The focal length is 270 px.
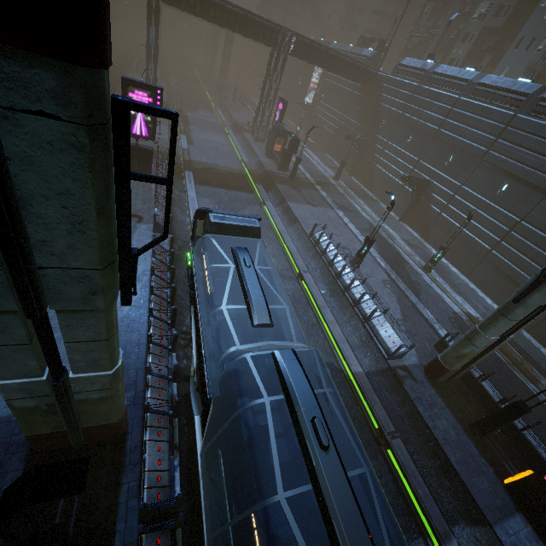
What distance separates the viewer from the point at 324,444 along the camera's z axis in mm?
4496

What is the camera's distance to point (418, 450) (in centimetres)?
1137

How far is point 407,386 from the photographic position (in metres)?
12.8

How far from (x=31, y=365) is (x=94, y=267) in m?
2.80

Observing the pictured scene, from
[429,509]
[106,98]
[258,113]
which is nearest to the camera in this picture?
[106,98]

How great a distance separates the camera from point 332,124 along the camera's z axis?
44.0 m

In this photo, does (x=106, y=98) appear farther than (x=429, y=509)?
No

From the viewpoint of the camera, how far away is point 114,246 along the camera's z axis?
412 centimetres

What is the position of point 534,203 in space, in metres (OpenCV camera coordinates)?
(19.47, -5.18, 20.33)

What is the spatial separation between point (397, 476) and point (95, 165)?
13.5 metres

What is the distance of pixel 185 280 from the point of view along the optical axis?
14789 mm

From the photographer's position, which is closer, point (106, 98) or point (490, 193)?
point (106, 98)

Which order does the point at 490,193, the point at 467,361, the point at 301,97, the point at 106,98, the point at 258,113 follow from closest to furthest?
the point at 106,98 → the point at 467,361 → the point at 490,193 → the point at 258,113 → the point at 301,97

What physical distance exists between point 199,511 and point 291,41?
40.6 meters

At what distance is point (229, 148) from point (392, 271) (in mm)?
25669

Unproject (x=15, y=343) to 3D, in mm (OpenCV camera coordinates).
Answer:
(-4339, 1187, 4605)

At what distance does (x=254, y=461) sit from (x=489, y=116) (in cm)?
3091

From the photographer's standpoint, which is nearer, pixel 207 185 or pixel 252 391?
pixel 252 391

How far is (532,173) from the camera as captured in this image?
20.3 metres

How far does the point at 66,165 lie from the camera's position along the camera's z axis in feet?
9.98

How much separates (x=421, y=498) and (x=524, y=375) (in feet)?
39.1

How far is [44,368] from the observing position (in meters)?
5.45

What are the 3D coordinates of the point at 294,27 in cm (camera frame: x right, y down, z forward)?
(609, -6862, 7638)
